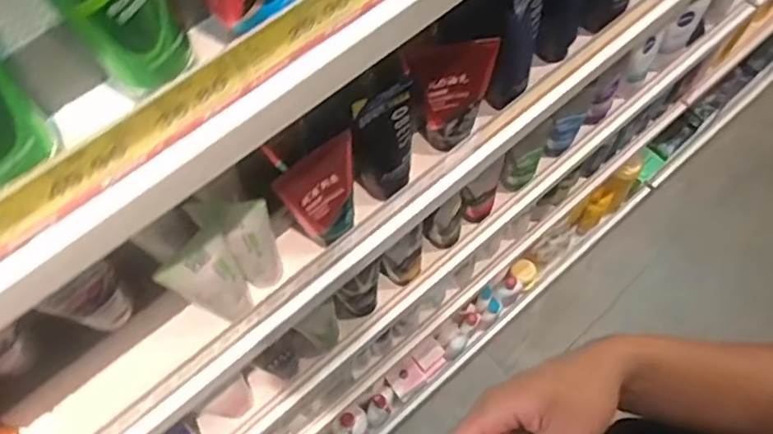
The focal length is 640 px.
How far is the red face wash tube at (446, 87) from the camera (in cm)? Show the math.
Endpoints: (449, 43), (449, 150)
Real size ≈ 9.9 cm
Apparent size = 150 - 43 = 107 px
Depth = focal length × real size / apparent size = 640 × 9.9 / 107 = 59.2 cm
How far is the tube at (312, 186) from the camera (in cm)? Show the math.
Endpoints: (274, 192), (351, 134)
Real size ≈ 8.4 cm
Apparent size = √((351 - 274)² + (192 - 134)²) = 96 px
Depth = focal length × real size / apparent size = 640 × 8.4 / 96 = 56.0 cm
